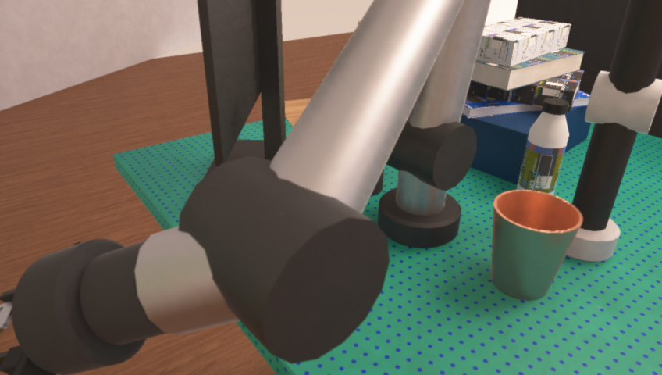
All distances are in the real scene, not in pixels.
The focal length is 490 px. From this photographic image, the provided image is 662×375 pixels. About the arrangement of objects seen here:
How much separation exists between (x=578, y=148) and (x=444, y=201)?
0.399m

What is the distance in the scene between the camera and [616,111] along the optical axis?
0.482 metres

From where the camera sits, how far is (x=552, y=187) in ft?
2.185

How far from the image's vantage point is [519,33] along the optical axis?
0.730 meters

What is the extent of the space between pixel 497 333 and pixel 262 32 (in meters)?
0.442

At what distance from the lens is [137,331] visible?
0.263 meters

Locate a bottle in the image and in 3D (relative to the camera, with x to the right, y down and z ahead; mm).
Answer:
[545, 148], at (281, -51, 638)

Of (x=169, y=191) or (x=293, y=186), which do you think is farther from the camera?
(x=169, y=191)

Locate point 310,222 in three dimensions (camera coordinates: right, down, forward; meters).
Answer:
(-0.009, 0.015, 0.211)

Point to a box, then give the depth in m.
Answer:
(521,41), 0.700 m

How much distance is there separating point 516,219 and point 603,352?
15.0 centimetres

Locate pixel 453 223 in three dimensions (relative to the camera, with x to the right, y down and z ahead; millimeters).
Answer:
(143, 43, 570)

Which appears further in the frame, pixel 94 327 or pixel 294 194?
pixel 94 327

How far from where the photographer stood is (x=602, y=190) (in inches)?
20.68

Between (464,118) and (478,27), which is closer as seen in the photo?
(478,27)

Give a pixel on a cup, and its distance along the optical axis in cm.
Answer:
[530, 248], 45.9 cm

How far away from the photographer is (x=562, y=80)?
2.492 ft

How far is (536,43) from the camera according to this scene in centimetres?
74.1

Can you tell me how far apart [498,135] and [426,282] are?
0.985 ft

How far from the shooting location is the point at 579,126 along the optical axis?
827 mm
